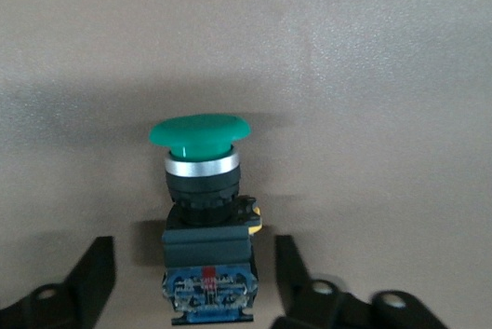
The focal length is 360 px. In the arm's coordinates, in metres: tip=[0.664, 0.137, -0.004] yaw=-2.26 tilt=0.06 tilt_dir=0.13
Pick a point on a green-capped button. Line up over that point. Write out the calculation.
Green-capped button: pixel (202, 137)
Spot straight below the gripper: (194, 249)
Error right in the image ≈ 0.007 m
Error up in the image ≈ 0.055 m
Image right, in the arm's axes = (cos(yaw), sin(yaw)) = (cos(-2.26), sin(-2.26)) = (-0.636, -0.772)
Image up, in the arm's axes = (-sin(yaw), cos(yaw)) = (0.772, -0.636)
Move = error right × image right + error up × image up = 0.007 × (-0.636, -0.772) + 0.055 × (0.772, -0.636) = (0.038, -0.040) m
Goal = tip + move = (0.664, 0.137) + (0.038, -0.040) = (0.702, 0.097) m
Length of the move = √(0.038² + (-0.040)²) = 0.055 m
Lined up to begin with (within 0.02 m)? 0.055 ≥ 0.02, so no
